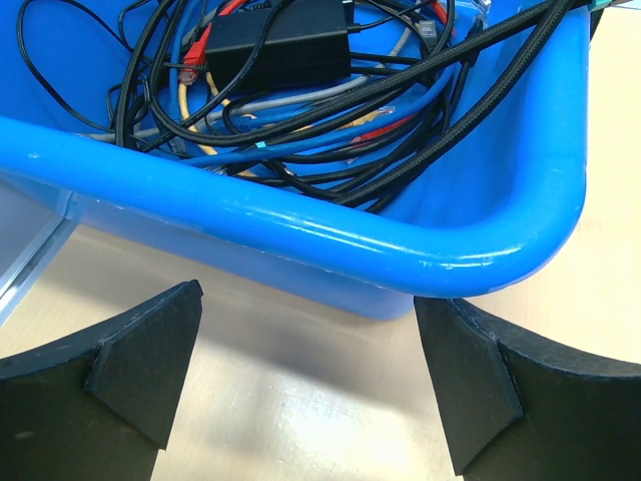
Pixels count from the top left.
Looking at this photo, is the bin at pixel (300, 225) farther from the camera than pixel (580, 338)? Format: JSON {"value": false}
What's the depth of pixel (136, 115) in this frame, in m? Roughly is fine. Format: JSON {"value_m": 0.27}
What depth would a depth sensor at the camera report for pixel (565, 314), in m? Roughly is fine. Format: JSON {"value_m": 0.21}
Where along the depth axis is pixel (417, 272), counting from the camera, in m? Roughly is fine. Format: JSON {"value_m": 0.10}
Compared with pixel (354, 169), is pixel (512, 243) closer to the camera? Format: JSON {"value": true}
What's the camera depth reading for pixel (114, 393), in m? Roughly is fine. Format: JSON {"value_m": 0.09}
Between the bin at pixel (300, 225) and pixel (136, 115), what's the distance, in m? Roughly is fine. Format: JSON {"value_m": 0.23}
